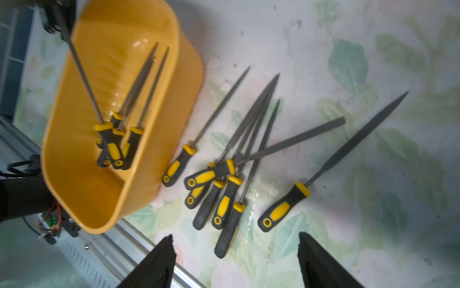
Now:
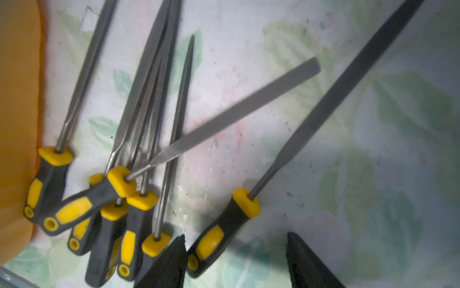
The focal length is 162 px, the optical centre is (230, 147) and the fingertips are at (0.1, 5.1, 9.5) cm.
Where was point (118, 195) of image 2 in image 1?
[229, 172]
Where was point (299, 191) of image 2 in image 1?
[330, 186]
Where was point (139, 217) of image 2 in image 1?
[234, 188]
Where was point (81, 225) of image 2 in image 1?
[198, 189]
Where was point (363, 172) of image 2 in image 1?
[369, 178]
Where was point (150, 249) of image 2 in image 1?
[238, 208]
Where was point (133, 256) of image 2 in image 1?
[225, 212]
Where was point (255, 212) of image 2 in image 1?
[308, 194]
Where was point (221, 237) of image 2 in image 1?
[288, 207]
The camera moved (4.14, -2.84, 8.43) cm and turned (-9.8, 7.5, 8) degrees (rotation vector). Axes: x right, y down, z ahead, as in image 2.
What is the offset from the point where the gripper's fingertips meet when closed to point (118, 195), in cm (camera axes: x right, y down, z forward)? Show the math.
In image 1: (229, 172)
Lens distortion: small
With the camera's turn undone = (229, 172) rotated by (9.8, -7.5, -8) degrees = (209, 146)
Parallax in x = 209 - 118 = 91 px
Pixels from centre = 209 - 230 = -21 px
Depth = (focal length * move right - pixels from centre * move ahead) / parallax = (162 * 4.14 - (-21) * 8.43) / 91 = (670.68 - (-177.03)) / 91 = 847.71 / 91 = 9.3 cm
Right of the camera ~ -6.5 cm
Down from the camera ~ 2.6 cm
Offset = (right, down, depth) - fingertips = (-6.5, 2.6, 9.3) - (0.1, 5.1, 9.5) = (-6.6, -2.5, -0.2) cm
Between the fingers? no
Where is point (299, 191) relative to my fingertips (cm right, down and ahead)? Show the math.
In image 1: (330, 186)
Lens distortion: small
With the camera's turn undone = (330, 186) rotated by (9.8, -7.5, -8) degrees = (303, 144)
Parallax in y = 144 - 191 = -47 px
Pixels from centre = 144 - 147 = -3 px
Depth = (focal length * move down - pixels from centre * move ahead) / parallax = (162 * (-2.84) - (-3) * 8.43) / (-47) = (-460.08 - (-25.29)) / (-47) = -434.79 / (-47) = 9.3 cm
Right of the camera = (x - centre x) * depth / focal length = (299 - 230) * 9.3 / 162 = 4.0 cm
Down from the camera = (y - centre y) * depth / focal length = (191 - 147) * 9.3 / 162 = 2.5 cm
Offset = (right, down, depth) - fingertips = (4.0, 2.5, 9.3) - (0.1, 5.1, 9.5) = (3.9, -2.6, -0.2) cm
Between the fingers? no
